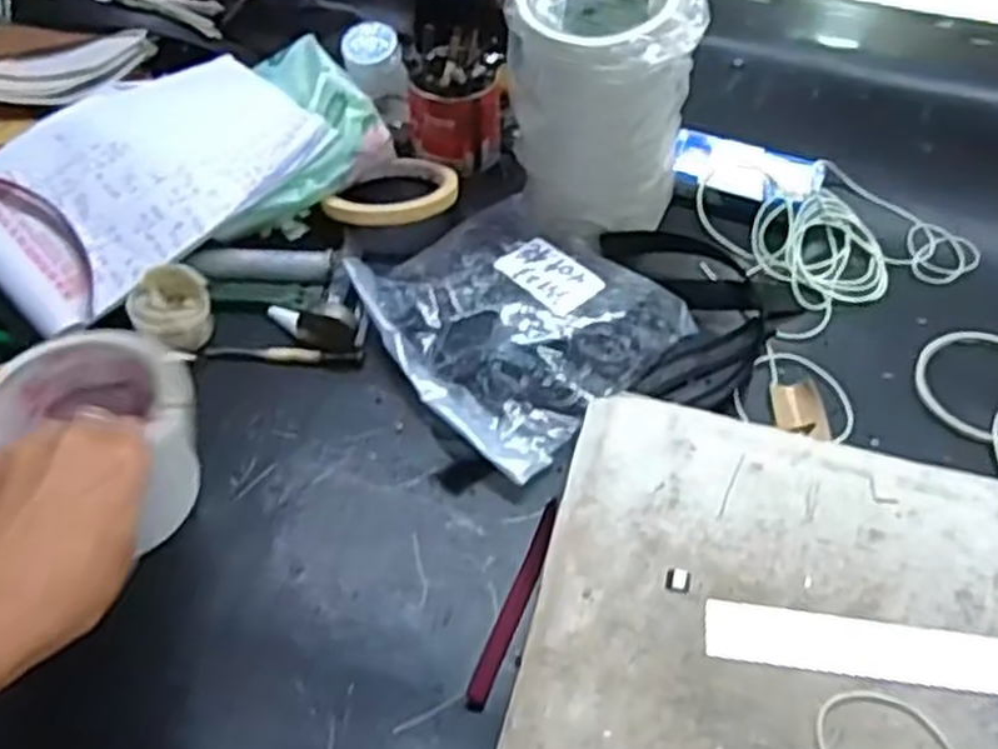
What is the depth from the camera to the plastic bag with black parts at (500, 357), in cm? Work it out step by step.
Opposite edges: (349, 258), (545, 471)
Physical span across the view ≈ 17.5 cm
Span in the image = √((545 − 349)² + (471 − 258)²) = 289 px
Focal length ≈ 940 px
Distance from the camera = focal length × physical span ÷ span in the image = 940 × 17.5 ÷ 289 = 56.9 cm
